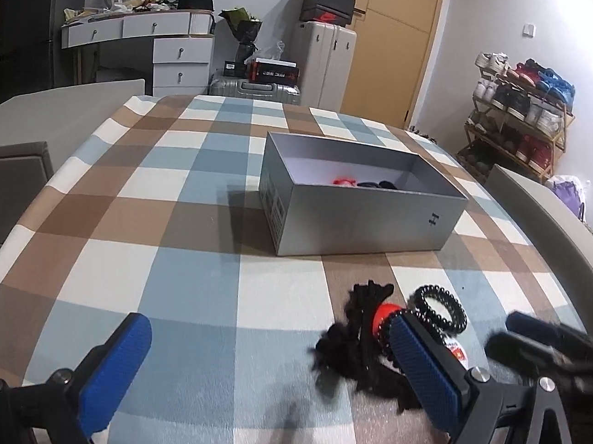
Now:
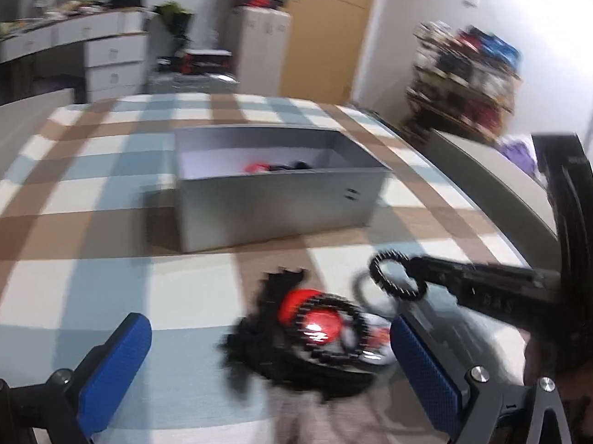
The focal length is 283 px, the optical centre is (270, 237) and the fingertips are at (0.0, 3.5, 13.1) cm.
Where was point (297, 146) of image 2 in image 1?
[380, 165]
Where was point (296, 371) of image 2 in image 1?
[382, 380]
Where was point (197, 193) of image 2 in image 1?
[299, 198]
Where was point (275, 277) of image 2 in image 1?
[364, 289]
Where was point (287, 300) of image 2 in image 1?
[376, 311]
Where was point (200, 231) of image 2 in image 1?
[294, 236]
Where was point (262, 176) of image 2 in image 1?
[362, 190]
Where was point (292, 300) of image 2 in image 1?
[379, 312]
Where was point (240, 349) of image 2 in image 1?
[329, 354]
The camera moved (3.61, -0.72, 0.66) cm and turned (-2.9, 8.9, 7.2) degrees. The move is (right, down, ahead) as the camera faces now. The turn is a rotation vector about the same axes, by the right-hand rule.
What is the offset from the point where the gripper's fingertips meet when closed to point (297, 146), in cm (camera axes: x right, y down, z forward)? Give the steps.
In image 1: (380, 165)
Lens distortion: too large to triangulate
Depth by eye: about 29.4 cm
Right of the camera: about 3.0 cm
Down from the camera: about -9.9 cm
From the fingertips = (right, down, depth) - fingertips = (3.0, -9.9, 29.4) - (0.0, 3.5, 13.1) = (3.0, -13.4, 16.3) cm
Would the fingertips close on that exact spot? no
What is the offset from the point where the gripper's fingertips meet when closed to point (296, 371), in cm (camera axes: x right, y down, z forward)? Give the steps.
In image 1: (382, 380)
Lens distortion: too large to triangulate
Depth by eye: about 14.3 cm
Right of the camera: about 1.5 cm
Down from the camera: about 7.4 cm
From the fingertips = (right, down, depth) - fingertips = (1.5, 7.4, 14.3) - (0.0, 3.5, 13.1) = (1.5, 3.9, 1.2) cm
Would the fingertips close on that exact spot? no
